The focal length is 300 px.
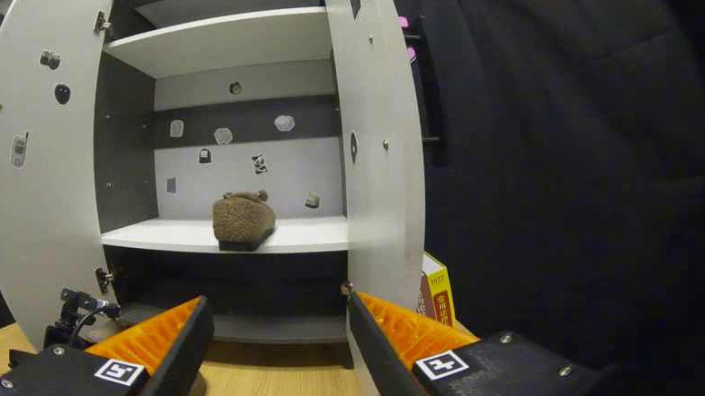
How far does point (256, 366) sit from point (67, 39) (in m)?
0.802

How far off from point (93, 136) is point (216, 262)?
480mm

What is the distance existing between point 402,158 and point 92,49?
58.8 cm

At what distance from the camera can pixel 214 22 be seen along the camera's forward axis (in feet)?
1.306

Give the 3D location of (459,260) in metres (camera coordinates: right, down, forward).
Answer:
(0.366, 0.239, 0.907)

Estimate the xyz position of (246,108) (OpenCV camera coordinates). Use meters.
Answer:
(-0.267, -0.261, 0.674)

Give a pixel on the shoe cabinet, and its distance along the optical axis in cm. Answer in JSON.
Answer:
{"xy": [228, 128], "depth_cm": 67.3}

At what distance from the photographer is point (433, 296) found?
53.0 centimetres

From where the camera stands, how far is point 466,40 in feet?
2.795

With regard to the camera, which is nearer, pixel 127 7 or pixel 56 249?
pixel 56 249

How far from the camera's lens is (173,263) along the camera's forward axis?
2.223 ft

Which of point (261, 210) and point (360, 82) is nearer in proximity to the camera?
point (360, 82)

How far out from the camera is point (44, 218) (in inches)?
9.63

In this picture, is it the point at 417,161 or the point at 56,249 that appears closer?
the point at 417,161

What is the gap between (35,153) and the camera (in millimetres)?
219

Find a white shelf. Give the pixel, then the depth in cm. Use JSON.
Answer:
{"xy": [177, 237], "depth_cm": 45.9}

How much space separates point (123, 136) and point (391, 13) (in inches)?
24.62

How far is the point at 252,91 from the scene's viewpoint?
0.670m

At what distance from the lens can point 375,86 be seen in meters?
0.221
